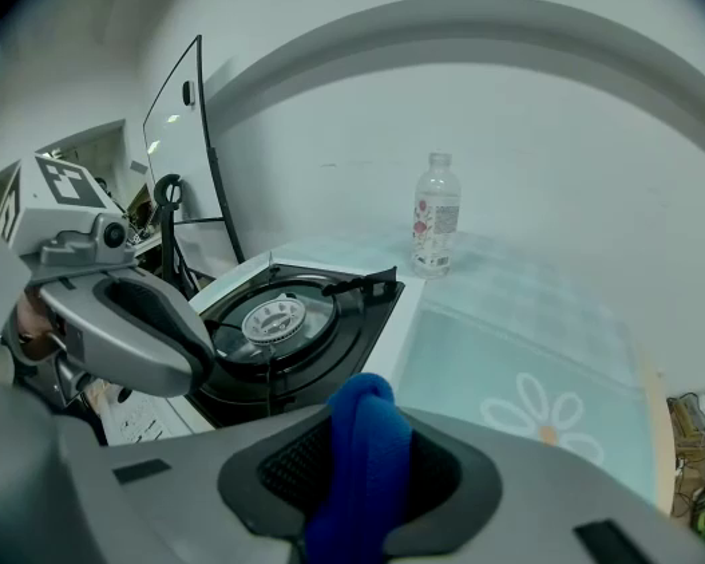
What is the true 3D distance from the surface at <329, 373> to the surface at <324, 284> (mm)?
117 mm

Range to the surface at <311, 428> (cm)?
7.0 cm

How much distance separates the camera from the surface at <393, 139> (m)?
0.642 m

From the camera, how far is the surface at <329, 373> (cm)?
13.6 cm

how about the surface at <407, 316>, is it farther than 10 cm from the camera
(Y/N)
Y

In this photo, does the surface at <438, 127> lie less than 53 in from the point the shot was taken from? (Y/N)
Y

